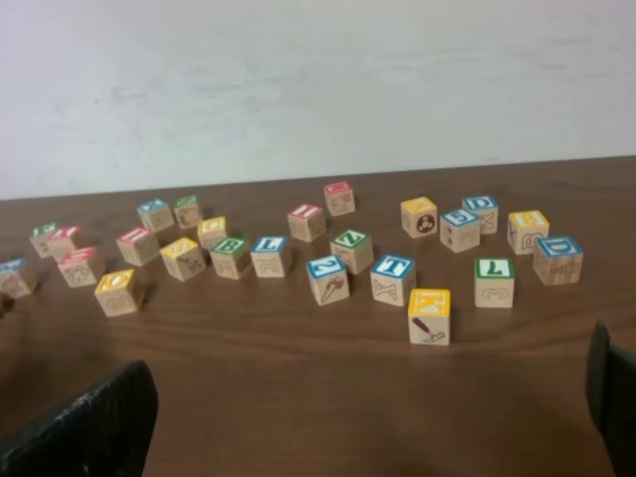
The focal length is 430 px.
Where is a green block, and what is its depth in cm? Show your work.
Pixel: (493, 266)
Edge pixels: (476, 267), (512, 267)
Span in pixels = 512 - 476 = 36 px
Real span ≈ 2.8 cm
Distance = focal length * real span / span in pixels = 430 * 2.8 / 36 = 33.4 cm
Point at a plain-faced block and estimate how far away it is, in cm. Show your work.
Pixel: (558, 253)
Edge pixels: (557, 236), (557, 284)
Span in pixels = 284 - 236 = 48 px
Real span ≈ 4.1 cm
Distance = focal length * real span / span in pixels = 430 * 4.1 / 48 = 36.7 cm
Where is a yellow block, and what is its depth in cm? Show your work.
Pixel: (428, 300)
Edge pixels: (410, 302), (449, 302)
Span in pixels = 449 - 410 = 39 px
Real span ≈ 2.9 cm
Distance = focal length * real span / span in pixels = 430 * 2.9 / 39 = 32.0 cm
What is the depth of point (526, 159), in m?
0.59
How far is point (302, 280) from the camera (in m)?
0.42
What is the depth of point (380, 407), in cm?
28.5
